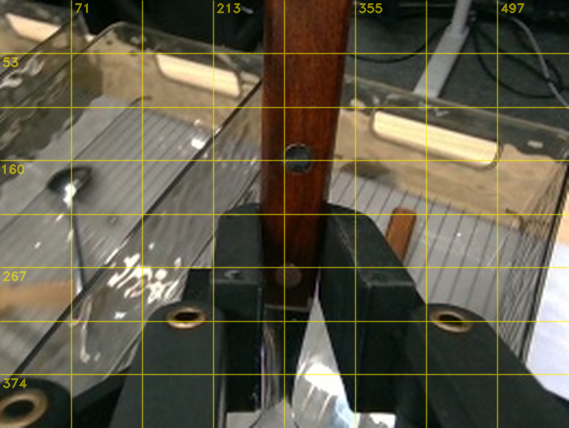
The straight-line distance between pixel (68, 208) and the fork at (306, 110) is 0.321 metres.
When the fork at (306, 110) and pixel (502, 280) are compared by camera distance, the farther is pixel (502, 280).
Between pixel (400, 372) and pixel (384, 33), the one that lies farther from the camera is pixel (384, 33).
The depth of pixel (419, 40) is 1.573 metres.
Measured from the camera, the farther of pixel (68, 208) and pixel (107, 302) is pixel (68, 208).
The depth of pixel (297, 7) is 0.073 metres.
